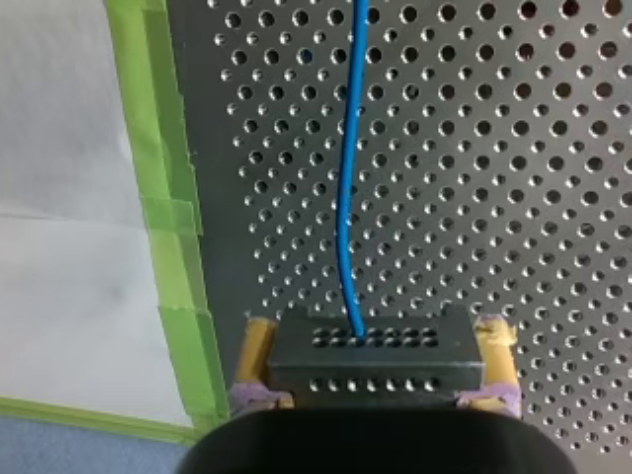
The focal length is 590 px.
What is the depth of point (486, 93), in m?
0.322
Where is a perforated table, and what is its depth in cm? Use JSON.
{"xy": [589, 198], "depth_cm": 33.8}
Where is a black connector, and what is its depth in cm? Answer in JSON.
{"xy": [374, 366], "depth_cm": 10.8}
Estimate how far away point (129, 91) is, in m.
0.370
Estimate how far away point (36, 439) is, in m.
0.581
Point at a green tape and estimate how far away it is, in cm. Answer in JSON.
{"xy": [166, 198], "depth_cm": 40.1}
